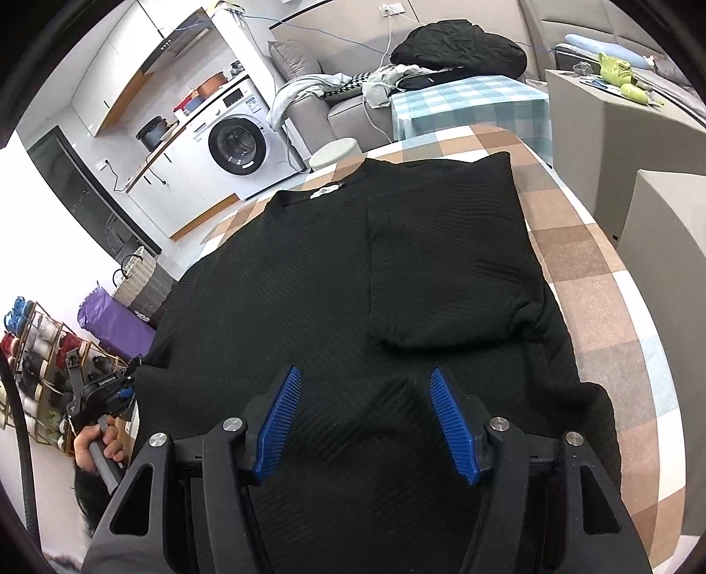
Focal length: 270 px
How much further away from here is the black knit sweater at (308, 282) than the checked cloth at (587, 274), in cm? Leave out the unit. 11.4
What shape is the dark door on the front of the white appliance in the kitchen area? Round
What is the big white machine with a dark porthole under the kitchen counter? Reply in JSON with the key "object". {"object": "washing machine"}
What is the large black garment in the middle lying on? The black garment is lying on a table covered with a brown and white checked cloth.
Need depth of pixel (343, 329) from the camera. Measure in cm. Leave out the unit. 24.4
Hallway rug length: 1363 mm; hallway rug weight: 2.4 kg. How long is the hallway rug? The hallway rug is 1363 mm long.
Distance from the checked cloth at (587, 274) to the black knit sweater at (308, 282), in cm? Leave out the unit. 29.1
